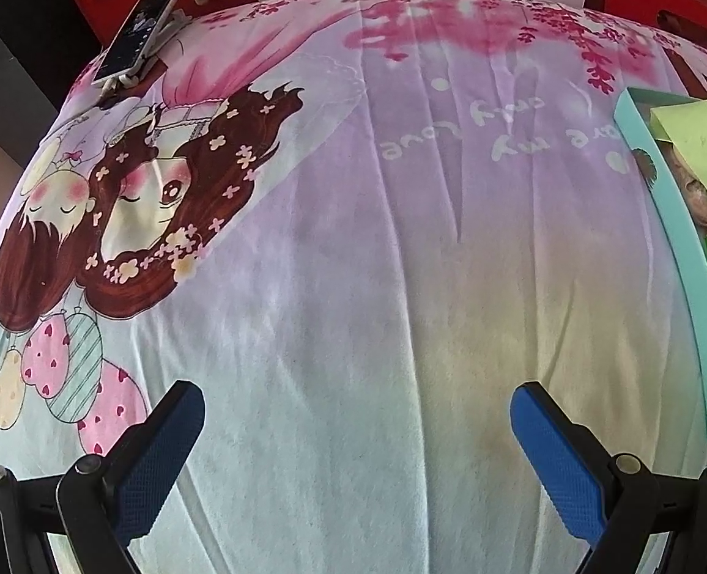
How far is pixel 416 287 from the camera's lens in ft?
0.587

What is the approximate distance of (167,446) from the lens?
8.4cm

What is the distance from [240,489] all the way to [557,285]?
0.598ft

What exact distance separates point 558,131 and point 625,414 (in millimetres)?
177

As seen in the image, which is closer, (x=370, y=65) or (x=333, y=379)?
(x=333, y=379)

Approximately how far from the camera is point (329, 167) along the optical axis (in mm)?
215

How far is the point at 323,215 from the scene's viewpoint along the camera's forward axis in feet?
0.661

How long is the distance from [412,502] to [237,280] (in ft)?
0.460

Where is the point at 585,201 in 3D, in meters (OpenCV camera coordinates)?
(0.133, -0.049, 0.182)

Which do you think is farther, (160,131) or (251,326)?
(160,131)

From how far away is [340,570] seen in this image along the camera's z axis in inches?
5.21

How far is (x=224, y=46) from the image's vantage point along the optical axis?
303mm

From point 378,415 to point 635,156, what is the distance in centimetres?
23.0

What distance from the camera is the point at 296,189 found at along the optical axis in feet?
0.695

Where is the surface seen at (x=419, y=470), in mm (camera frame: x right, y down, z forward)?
(28, 79, 146)

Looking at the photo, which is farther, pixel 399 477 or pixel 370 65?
pixel 370 65

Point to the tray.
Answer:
(687, 287)

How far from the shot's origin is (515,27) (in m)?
0.257

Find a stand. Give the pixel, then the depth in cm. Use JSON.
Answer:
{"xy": [164, 42], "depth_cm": 33.6}
